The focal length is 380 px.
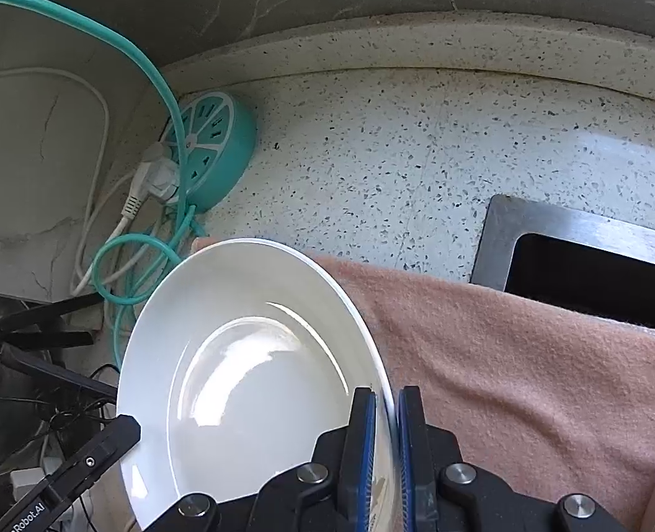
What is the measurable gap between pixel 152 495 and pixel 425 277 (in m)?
0.195

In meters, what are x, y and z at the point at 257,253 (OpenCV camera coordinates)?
(-0.029, -0.005, 0.157)

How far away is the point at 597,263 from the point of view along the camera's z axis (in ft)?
0.556

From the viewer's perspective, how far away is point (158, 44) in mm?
333

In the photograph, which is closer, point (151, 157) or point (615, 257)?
point (615, 257)

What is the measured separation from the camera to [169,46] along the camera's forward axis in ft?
1.103

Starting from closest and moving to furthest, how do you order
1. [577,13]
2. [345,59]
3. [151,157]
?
[577,13]
[345,59]
[151,157]

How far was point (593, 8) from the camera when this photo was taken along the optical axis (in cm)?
14.1

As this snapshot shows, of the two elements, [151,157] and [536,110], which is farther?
[151,157]

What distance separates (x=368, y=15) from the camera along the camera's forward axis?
0.231 metres

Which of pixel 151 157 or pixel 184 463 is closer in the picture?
pixel 184 463

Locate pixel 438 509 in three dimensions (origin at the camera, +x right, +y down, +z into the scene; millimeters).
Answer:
(22, 50, 65)

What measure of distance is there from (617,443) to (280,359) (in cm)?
15.7

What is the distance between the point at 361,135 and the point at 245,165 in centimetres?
10.8

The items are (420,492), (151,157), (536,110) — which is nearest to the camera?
(420,492)

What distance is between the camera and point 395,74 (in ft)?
0.873

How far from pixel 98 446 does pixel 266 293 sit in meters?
0.131

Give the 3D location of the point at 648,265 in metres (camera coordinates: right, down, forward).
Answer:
(0.170, -0.004, 0.153)

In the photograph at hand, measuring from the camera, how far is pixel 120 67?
35.2cm

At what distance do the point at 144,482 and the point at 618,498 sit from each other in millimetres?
246

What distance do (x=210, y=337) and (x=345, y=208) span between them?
0.125 meters

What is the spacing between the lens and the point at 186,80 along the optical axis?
14.93 inches

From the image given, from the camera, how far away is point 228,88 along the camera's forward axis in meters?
0.374
